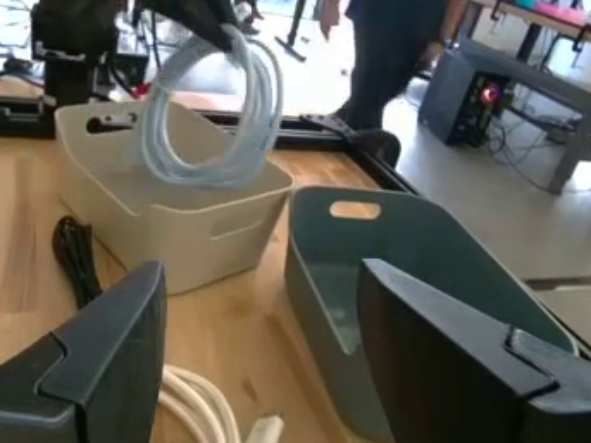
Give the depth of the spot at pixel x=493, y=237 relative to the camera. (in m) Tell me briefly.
2.70 meters or so.

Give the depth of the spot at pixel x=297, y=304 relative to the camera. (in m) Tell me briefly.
0.44 meters or so.

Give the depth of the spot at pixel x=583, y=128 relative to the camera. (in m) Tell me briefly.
3.37 meters or so.

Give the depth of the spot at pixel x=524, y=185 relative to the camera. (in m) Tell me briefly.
3.36 meters or so.

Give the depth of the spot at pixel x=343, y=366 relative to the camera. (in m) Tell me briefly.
0.35 meters or so.

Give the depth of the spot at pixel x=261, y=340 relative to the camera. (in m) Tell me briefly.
0.42 meters or so.

